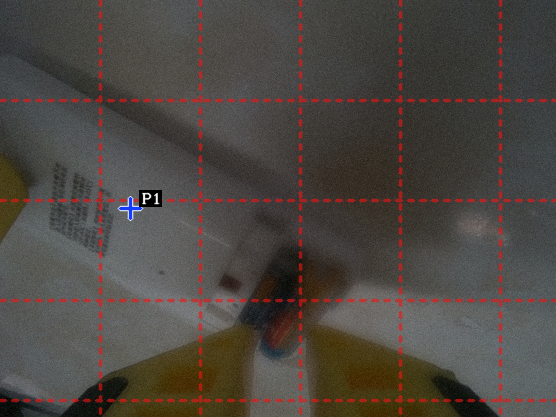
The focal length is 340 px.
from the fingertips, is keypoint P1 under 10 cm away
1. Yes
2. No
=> 1. Yes
